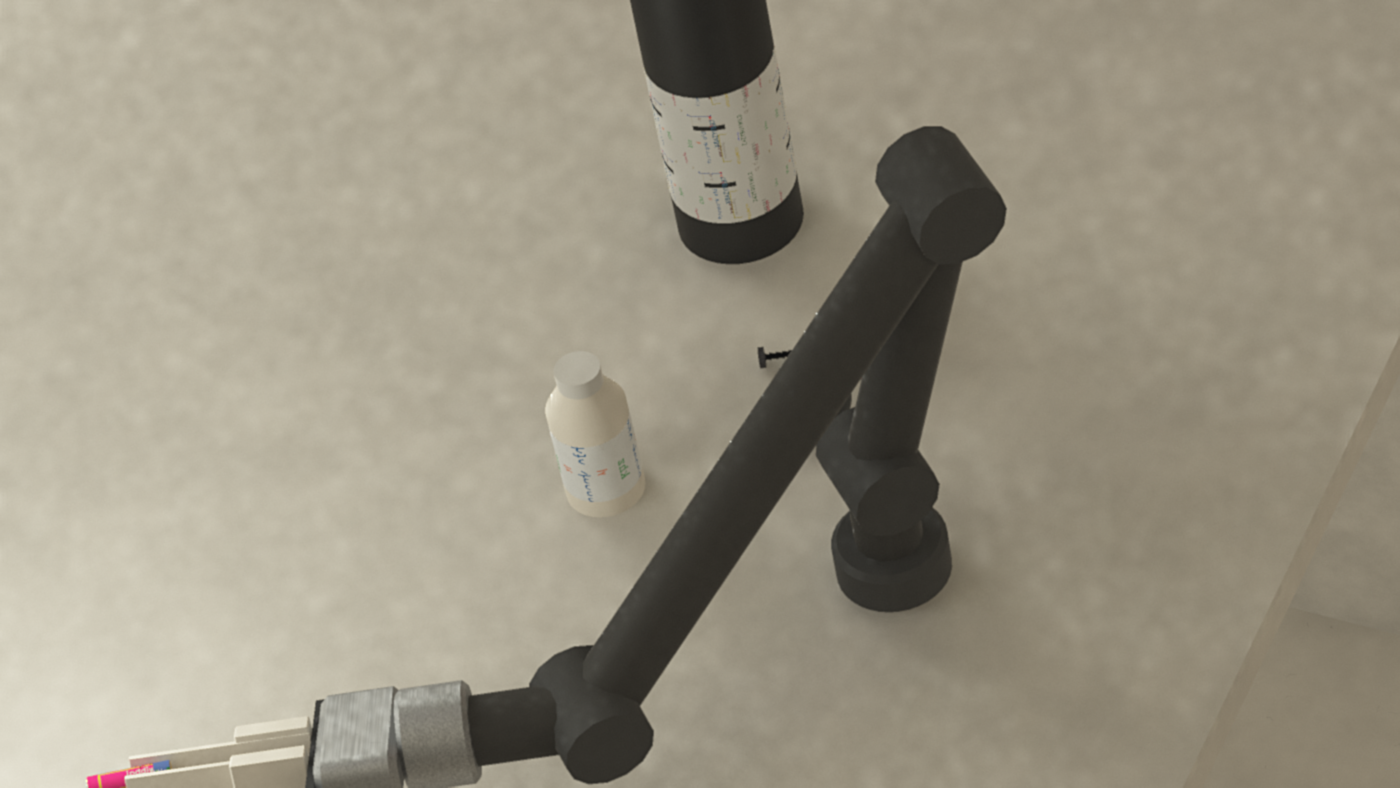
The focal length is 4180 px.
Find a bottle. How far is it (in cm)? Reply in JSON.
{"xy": [593, 438], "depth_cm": 266.2}
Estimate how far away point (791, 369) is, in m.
2.441
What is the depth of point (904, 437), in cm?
253.6
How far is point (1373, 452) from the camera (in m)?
3.454
